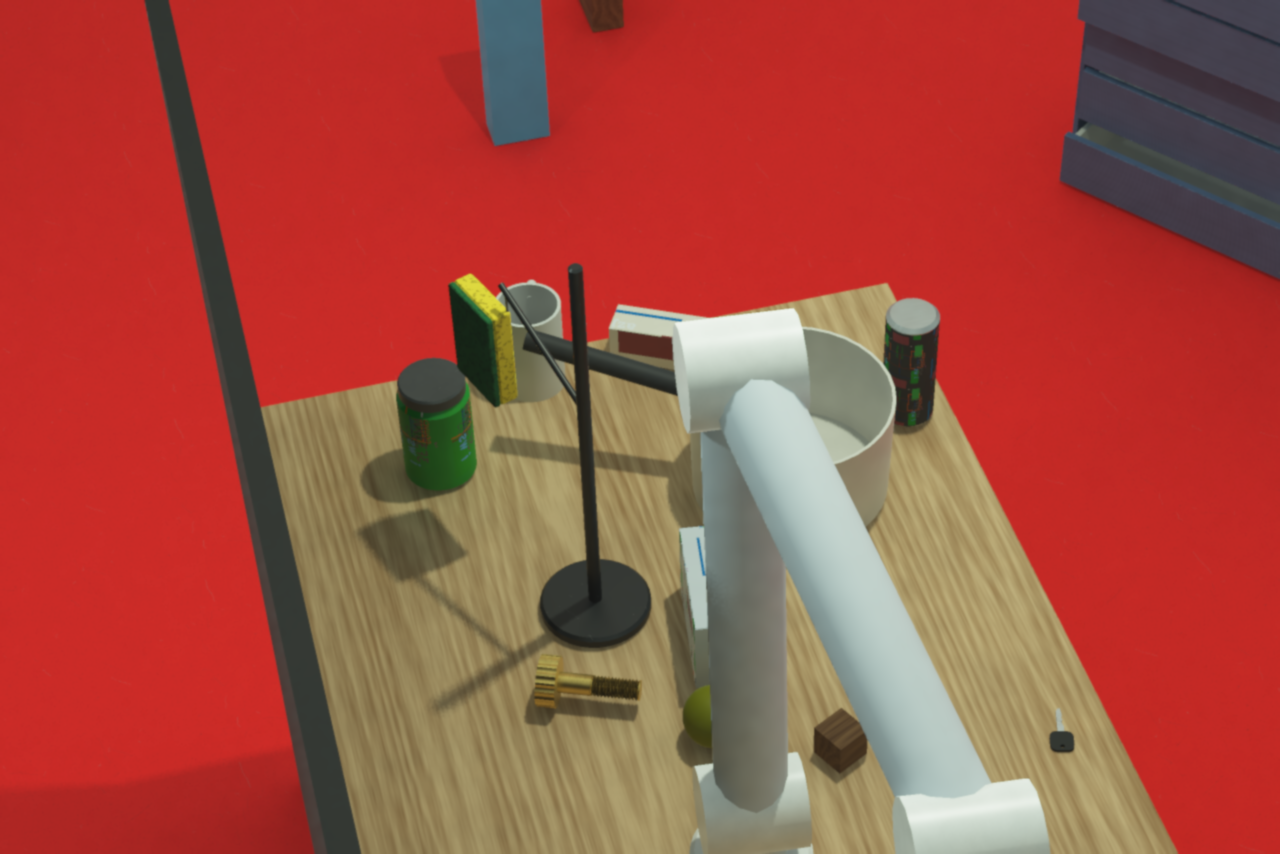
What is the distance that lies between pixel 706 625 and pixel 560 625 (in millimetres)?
165

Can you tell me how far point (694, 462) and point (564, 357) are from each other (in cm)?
16.2

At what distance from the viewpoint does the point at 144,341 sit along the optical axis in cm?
362.2

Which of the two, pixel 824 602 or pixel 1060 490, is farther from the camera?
pixel 1060 490

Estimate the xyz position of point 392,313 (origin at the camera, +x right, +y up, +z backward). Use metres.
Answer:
(-0.356, 0.163, -3.649)

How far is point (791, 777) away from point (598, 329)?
1600mm

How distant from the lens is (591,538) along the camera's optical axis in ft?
7.626

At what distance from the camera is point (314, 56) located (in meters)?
4.101

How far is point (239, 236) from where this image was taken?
3.783 metres

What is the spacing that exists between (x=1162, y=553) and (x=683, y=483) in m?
0.994

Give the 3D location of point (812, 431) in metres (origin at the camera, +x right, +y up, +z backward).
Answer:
(0.121, -0.003, -1.785)

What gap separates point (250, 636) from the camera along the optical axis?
3.217 meters

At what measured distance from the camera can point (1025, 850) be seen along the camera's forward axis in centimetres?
162.7

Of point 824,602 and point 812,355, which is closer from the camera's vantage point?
point 824,602

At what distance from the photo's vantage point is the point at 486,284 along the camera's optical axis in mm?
3689

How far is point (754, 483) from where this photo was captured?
5.832 ft

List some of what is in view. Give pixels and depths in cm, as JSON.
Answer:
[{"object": "cube", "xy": [840, 740], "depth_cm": 223.6}, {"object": "bolt", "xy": [577, 684], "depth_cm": 229.4}]

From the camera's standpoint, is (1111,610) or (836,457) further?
(1111,610)
